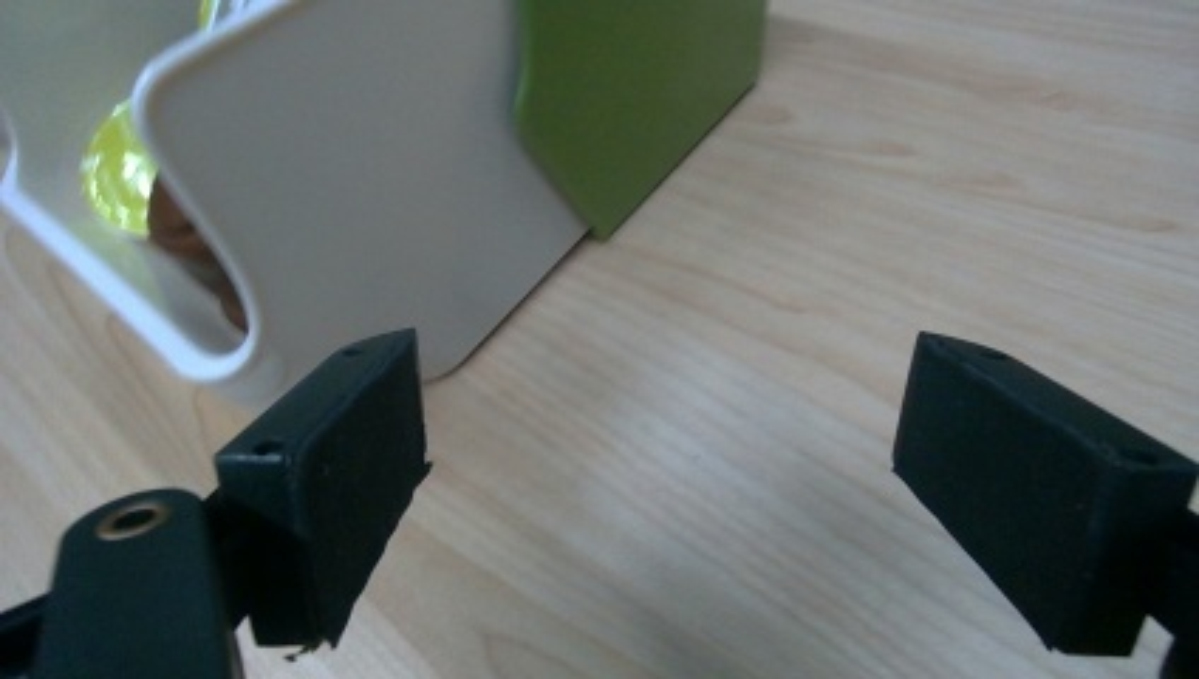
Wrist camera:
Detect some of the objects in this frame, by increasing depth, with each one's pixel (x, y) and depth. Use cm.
white plastic container: [357, 171], 12.8 cm
brown wrapped candy: [171, 230], 12.9 cm
yellow wrapped candy: [117, 171], 18.9 cm

